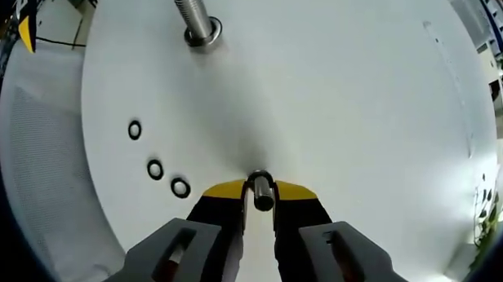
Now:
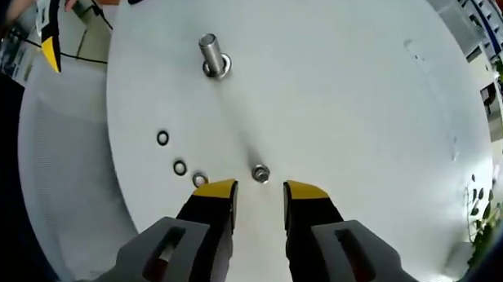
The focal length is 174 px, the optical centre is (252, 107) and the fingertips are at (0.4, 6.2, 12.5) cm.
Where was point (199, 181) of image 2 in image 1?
[179, 187]
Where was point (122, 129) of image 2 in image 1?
[95, 119]
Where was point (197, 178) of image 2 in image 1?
[176, 183]
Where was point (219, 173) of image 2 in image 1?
[204, 178]
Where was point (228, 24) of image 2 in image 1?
out of view
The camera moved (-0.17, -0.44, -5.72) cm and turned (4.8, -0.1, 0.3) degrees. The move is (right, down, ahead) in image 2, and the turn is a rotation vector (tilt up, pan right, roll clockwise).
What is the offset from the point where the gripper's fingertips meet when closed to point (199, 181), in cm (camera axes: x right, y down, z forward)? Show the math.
Match in image 1: (179, 187)
Lens distortion: too large to triangulate
Depth by eye ~ 17.9 cm
Right of the camera ~ -6.1 cm
Down from the camera ~ 8.5 cm
Offset = (right, down, depth) - fingertips = (-6.1, 8.5, 17.9) - (0.4, 6.2, 12.5) = (-6.5, 2.3, 5.4) cm
Between the fingers? no
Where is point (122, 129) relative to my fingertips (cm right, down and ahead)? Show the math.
Match in image 1: (95, 119)
Lens distortion: too large to triangulate
Depth by eye ~ 20.1 cm
Right of the camera ~ -19.3 cm
Down from the camera ~ 3.2 cm
Offset = (right, down, depth) - fingertips = (-19.3, 3.2, 20.1) - (0.4, 6.2, 12.5) = (-19.7, -3.0, 7.6) cm
Between the fingers? no
